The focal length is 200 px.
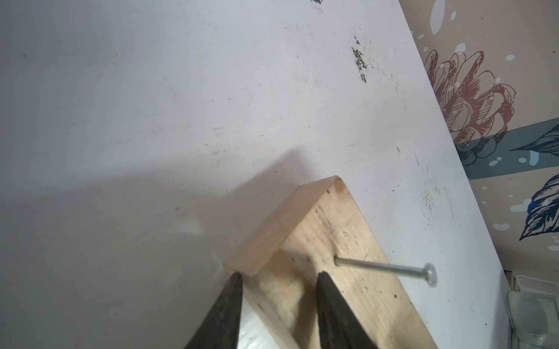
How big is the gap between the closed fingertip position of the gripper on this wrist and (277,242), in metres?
0.018

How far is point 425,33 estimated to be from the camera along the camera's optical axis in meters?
0.474

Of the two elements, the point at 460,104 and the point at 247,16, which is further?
the point at 460,104

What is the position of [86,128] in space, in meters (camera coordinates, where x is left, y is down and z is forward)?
(0.089, -0.018, 0.091)

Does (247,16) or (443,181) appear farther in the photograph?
(443,181)

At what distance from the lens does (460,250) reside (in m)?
0.313

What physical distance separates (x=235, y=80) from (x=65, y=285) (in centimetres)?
13.5

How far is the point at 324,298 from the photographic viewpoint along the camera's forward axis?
8.1 centimetres

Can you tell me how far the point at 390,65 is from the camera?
0.328 metres

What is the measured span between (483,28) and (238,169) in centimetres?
58.7

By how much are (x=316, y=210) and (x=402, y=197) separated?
195 millimetres

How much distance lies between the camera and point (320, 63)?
0.213m

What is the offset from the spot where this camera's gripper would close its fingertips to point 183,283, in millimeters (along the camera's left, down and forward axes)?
(48, 3, 5)

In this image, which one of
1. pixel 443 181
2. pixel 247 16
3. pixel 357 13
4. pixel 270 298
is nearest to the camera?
pixel 270 298

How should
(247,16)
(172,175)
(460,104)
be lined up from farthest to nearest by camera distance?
(460,104), (247,16), (172,175)

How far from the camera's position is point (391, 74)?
1.053 ft

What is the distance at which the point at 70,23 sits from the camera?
0.098m

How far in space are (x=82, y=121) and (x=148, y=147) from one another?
0.027 m

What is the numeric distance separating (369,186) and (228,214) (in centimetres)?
15.7

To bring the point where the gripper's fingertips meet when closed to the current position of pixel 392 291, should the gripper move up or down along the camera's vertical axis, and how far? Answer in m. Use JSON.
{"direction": "down", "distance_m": 0.023}

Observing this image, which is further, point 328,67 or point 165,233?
point 328,67

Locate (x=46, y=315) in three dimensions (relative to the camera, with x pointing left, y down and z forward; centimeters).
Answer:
(8.7, 5.1, 7.4)

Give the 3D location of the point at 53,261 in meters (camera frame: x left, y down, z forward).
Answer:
(0.089, 0.033, 0.077)

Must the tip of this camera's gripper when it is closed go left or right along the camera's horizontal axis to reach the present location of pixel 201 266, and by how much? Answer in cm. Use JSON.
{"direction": "left", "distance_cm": 4.2}

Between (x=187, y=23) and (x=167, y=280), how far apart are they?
0.487 ft

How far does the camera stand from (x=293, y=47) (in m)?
0.193

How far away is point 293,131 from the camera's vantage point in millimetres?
166
